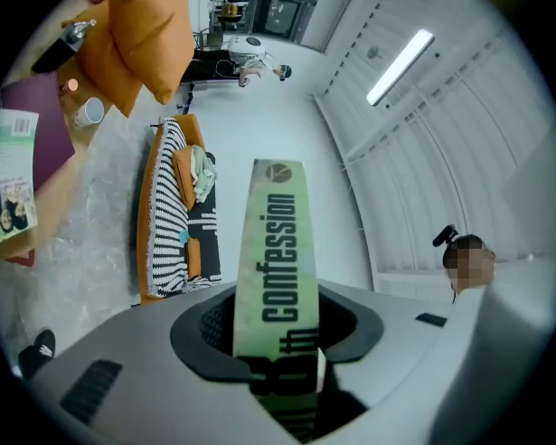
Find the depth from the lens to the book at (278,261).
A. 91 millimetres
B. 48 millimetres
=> A.
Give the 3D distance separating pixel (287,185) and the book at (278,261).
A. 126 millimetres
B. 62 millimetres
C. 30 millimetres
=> B.
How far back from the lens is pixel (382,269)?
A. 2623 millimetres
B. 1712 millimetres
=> B.
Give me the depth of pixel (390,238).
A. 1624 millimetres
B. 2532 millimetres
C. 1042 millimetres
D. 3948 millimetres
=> A.
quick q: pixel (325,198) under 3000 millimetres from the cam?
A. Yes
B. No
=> A.
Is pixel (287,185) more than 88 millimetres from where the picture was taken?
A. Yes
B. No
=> A.
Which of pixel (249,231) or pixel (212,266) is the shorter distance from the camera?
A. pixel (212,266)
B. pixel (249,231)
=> B.
